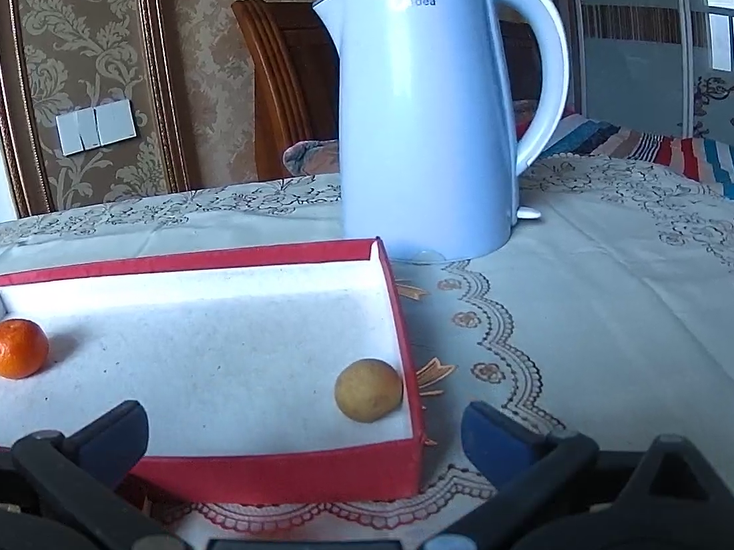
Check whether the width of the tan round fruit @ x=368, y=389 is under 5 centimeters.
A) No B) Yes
B
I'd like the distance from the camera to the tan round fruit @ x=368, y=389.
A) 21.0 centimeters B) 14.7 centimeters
A
